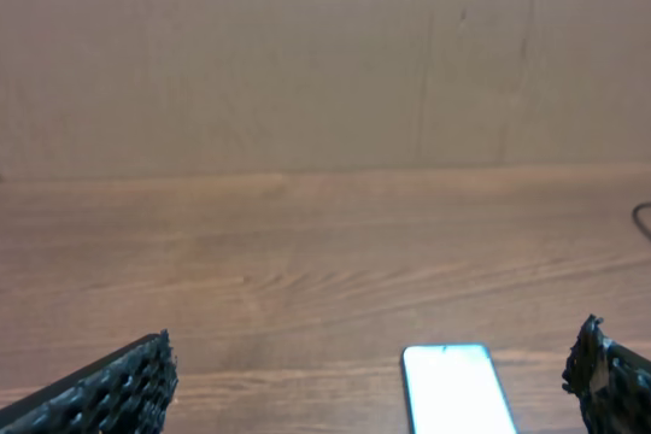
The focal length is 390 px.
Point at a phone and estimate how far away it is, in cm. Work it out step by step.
Pixel: (457, 403)
Endpoints: (406, 388), (500, 388)
Size in the image = 500 - 406 = 94 px
True size ≈ 7.7 cm
Distance = focal length · true size / size in the image = 390 · 7.7 / 94 = 31.9 cm
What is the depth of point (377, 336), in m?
0.367
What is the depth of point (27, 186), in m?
0.607
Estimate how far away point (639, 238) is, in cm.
49.5
